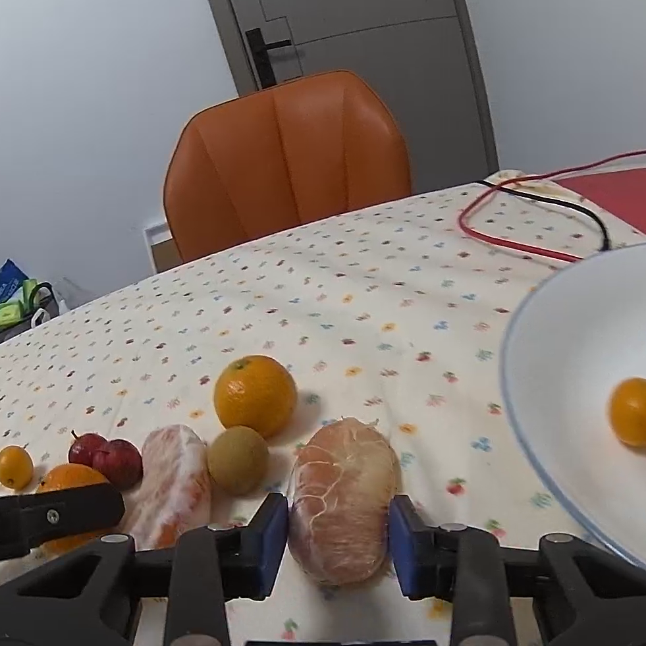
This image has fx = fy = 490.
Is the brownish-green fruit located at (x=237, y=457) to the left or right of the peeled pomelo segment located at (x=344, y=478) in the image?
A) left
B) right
A
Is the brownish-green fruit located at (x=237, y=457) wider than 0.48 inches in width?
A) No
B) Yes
B
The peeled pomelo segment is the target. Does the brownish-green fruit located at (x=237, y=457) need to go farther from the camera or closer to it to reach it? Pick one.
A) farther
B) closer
B
